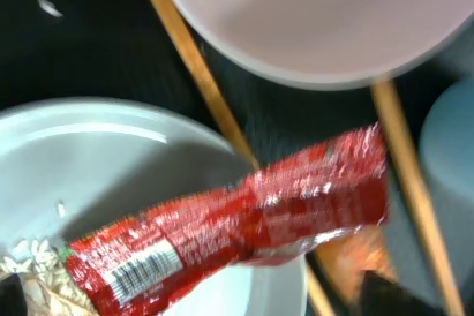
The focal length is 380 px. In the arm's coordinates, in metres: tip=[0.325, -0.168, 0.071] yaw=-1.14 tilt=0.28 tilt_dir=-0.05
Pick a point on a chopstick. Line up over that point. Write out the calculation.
Chopstick: pixel (185, 44)
Going straight down, the gripper lands at: (173, 212)
Offset right in the image ~ 0.006 m
Offset up in the image ~ 0.069 m
Image right, in the arm's axes = (cos(yaw), sin(yaw)) = (cos(-1.14), sin(-1.14)) = (0.418, -0.909)
Image up, in the arm's axes = (-sin(yaw), cos(yaw)) = (0.909, 0.418)
Move = offset right * image right + offset up * image up = 0.006 * (0.418, -0.909) + 0.069 * (0.909, 0.418) = (0.065, 0.023) m
Target = tip + move = (0.325, -0.168) + (0.065, 0.023) = (0.390, -0.145) m
Distance to move = sqrt(0.065**2 + 0.023**2) = 0.069 m
Already lined up (within 0.02 m)? 0.069 >= 0.02, so no
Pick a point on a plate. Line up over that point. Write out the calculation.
Plate: pixel (92, 158)
Going straight down, the gripper lands at: (173, 212)
Offset right in the image ~ -0.034 m
Offset up in the image ~ 0.020 m
Image right, in the arm's axes = (cos(yaw), sin(yaw)) = (cos(-1.14), sin(-1.14)) = (0.418, -0.909)
Image up, in the arm's axes = (-sin(yaw), cos(yaw)) = (0.909, 0.418)
Move = offset right * image right + offset up * image up = -0.034 * (0.418, -0.909) + 0.020 * (0.909, 0.418) = (0.004, 0.039) m
Target = tip + move = (0.325, -0.168) + (0.004, 0.039) = (0.329, -0.129) m
Distance to move = sqrt(0.004**2 + 0.039**2) = 0.039 m
Already lined up (within 0.02 m)? 0.039 >= 0.02, so no
